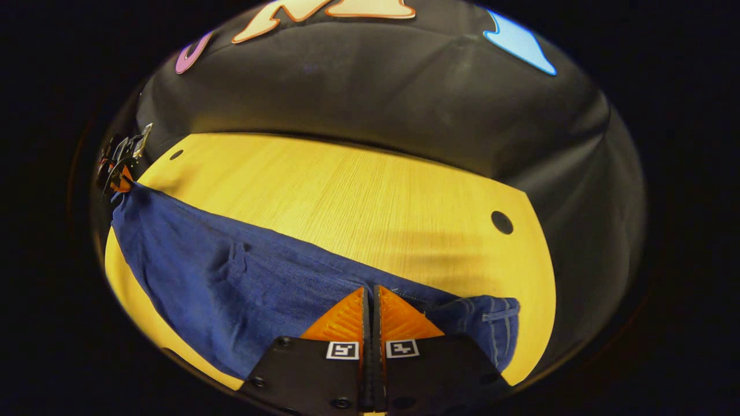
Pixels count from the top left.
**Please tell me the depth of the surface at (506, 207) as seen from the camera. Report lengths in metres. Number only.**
0.318

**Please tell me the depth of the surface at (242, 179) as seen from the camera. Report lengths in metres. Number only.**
0.244

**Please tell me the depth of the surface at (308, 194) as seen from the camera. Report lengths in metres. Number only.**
0.249

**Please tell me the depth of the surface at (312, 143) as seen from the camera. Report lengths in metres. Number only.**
0.345

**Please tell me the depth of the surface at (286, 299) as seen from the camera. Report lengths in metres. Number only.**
0.152

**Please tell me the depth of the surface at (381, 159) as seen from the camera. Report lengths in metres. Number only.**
0.344

